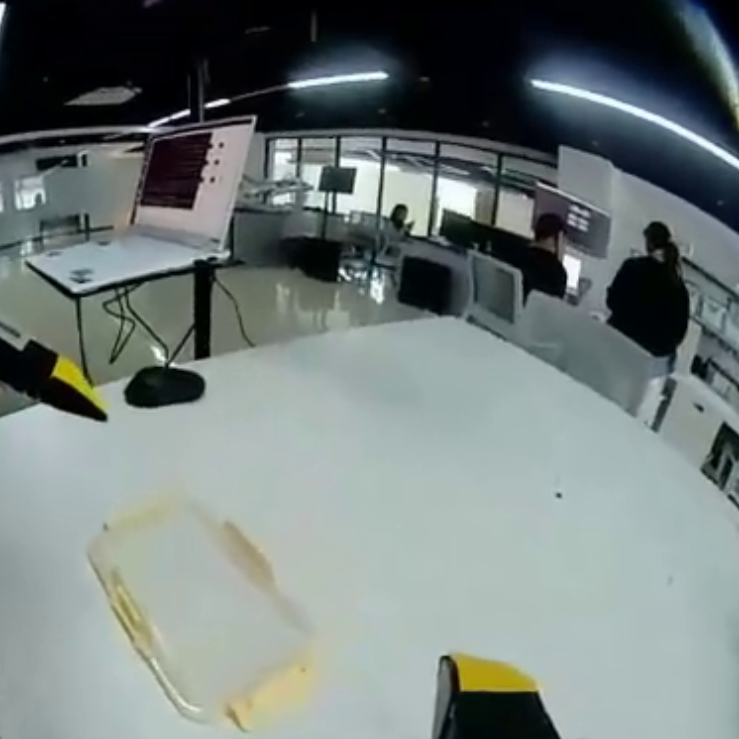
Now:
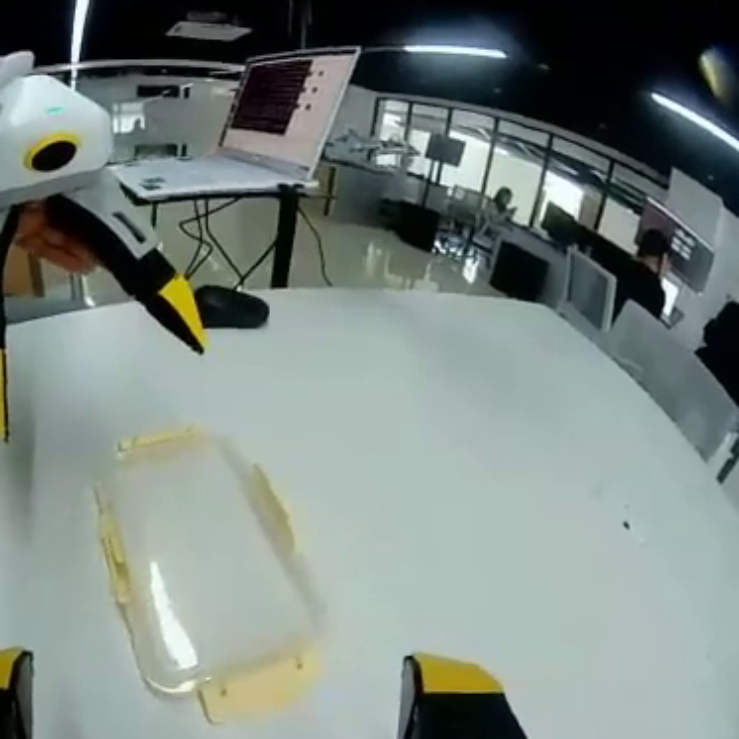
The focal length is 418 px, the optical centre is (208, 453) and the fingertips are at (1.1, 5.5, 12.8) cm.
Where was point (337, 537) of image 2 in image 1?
[309, 567]
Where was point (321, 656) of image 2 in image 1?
[321, 660]
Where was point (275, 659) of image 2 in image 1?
[283, 669]
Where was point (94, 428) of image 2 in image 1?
[75, 512]
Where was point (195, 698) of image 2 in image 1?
[226, 716]
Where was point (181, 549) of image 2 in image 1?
[178, 601]
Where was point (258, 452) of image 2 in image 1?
[226, 509]
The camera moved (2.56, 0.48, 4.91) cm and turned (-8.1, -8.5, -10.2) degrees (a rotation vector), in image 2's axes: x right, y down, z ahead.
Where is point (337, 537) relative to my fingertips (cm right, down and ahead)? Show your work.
In image 1: (309, 567)
Lens distortion: too large to triangulate
Depth ≈ 26.3 cm
Right of the camera ≈ 8.6 cm
Down from the camera ≈ 5.6 cm
From the fingertips = (right, down, depth) − fingertips = (8.6, 5.6, 26.3) − (1.1, 5.5, 12.8) = (7.5, 0.1, 13.5) cm
If I closed now, would that point be between the fingertips? no
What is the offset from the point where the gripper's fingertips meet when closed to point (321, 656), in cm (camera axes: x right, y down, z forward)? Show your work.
In image 1: (321, 660)
Lens distortion: too large to triangulate
Depth ≈ 20.4 cm
Right of the camera ≈ 6.2 cm
Down from the camera ≈ 11.1 cm
From the fingertips = (right, down, depth) − fingertips = (6.2, 11.1, 20.4) − (1.1, 5.5, 12.8) = (5.1, 5.6, 7.6) cm
If I closed now, would that point be between the fingertips? no
